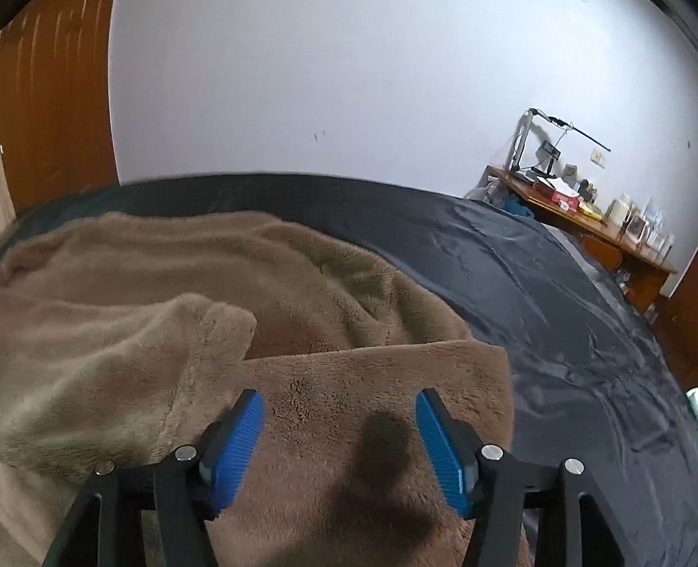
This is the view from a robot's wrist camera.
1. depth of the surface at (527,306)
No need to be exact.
10 in
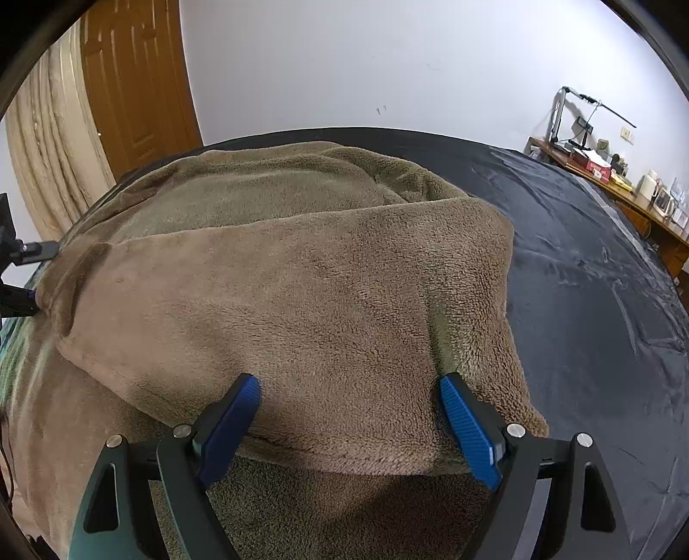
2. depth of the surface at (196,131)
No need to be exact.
54 in
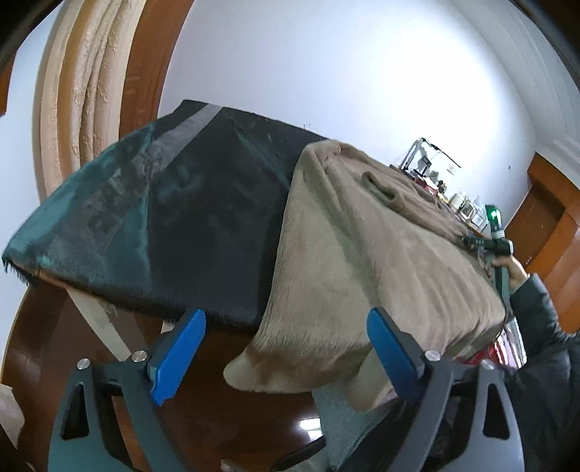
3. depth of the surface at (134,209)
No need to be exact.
6 in
